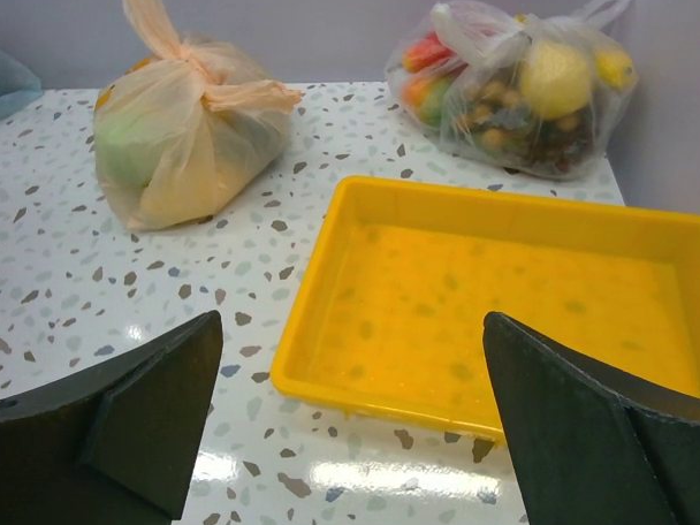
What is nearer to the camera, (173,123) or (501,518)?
(501,518)

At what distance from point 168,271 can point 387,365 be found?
0.269 meters

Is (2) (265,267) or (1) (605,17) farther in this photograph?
(1) (605,17)

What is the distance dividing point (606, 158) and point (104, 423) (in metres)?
0.633

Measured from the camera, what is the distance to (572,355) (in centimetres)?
10.3

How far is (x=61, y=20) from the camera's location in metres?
0.699

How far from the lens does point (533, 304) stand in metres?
0.445

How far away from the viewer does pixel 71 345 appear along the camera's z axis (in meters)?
0.459

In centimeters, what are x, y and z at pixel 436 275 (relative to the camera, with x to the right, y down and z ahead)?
(9.1, 1.4, 47.4)

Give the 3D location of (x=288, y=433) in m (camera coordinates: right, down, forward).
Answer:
(-0.053, 0.148, 0.390)

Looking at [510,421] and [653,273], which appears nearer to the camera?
[510,421]

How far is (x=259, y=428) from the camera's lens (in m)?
0.395

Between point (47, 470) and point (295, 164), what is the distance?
559mm

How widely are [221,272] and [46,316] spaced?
190mm

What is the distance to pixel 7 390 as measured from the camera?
434 millimetres

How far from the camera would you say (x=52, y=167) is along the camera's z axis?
0.635m

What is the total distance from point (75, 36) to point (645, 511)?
35.35 inches

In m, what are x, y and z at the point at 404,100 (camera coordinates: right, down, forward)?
(0.073, -0.217, 0.609)

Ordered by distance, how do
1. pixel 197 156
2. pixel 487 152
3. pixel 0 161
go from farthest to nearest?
pixel 0 161
pixel 487 152
pixel 197 156

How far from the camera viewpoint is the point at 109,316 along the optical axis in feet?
1.566

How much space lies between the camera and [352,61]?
2.316ft

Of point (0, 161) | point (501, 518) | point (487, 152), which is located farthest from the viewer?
point (0, 161)

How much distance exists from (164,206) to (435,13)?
36.9cm
